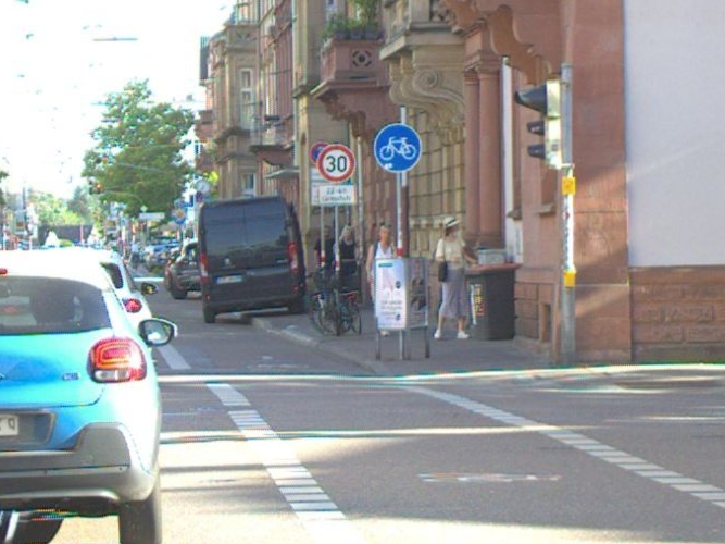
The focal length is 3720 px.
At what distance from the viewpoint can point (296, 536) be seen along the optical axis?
62.2 ft

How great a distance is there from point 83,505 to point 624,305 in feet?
87.2

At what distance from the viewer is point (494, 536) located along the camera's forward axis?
1878cm

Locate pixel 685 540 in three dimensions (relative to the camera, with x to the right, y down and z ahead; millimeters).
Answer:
(1618, 1339, 18885)

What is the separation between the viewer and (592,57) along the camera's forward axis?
149 feet

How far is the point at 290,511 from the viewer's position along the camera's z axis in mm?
20524

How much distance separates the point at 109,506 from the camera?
17.5m

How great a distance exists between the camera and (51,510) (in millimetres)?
17854

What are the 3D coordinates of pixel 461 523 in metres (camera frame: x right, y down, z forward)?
(0.52, 1.31, 19.67)

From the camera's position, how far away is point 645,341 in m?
43.7

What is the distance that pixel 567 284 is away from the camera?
47.8 meters

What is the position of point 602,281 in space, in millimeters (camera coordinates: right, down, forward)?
(2761, 109, 43172)

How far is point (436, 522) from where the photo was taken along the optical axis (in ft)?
64.8
